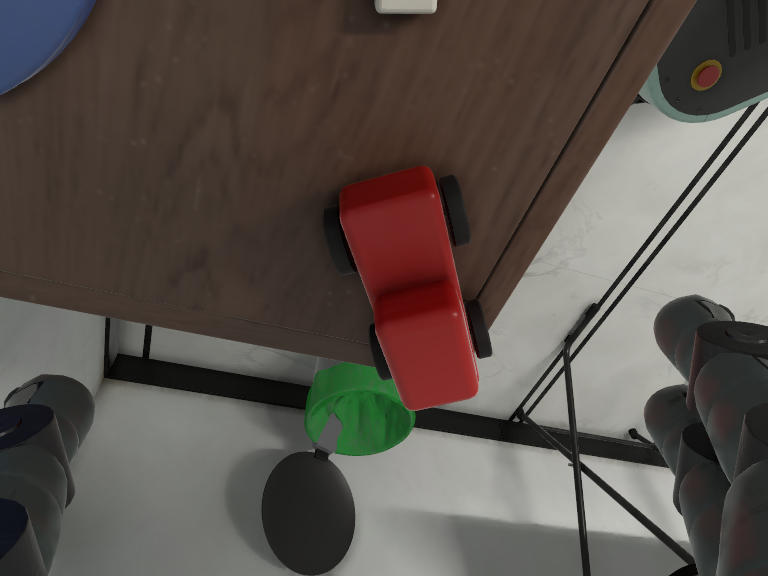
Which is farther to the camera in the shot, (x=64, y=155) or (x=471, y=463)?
(x=471, y=463)

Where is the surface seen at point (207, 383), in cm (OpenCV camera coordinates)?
(-49.9, 27.0, 149.3)

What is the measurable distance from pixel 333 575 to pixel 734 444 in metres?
1.320

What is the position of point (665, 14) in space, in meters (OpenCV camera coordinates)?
(0.111, -0.108, 0.209)

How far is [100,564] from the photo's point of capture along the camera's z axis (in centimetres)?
108.0

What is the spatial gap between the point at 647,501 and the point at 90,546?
5.295 ft

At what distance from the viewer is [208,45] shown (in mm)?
202

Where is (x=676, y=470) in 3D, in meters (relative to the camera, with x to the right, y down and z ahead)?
(0.062, 0.038, 0.111)

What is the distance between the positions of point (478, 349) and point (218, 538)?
1.149 m

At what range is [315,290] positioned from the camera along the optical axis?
0.281 metres

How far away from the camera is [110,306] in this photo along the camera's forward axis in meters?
0.278

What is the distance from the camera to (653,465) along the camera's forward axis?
187.4cm

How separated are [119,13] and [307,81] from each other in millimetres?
71

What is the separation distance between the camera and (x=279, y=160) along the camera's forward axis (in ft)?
0.766

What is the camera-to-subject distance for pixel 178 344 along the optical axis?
4.810 ft

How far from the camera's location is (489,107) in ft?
0.738

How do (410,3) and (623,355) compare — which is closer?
(410,3)

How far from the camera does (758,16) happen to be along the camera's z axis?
0.790 m

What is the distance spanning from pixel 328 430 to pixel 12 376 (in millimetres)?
747

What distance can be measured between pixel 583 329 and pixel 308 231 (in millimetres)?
1394

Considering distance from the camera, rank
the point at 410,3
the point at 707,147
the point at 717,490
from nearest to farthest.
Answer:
the point at 717,490 < the point at 410,3 < the point at 707,147

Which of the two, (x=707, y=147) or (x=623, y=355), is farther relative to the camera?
(x=623, y=355)

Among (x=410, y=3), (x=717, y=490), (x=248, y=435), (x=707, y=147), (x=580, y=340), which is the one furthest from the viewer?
(x=580, y=340)
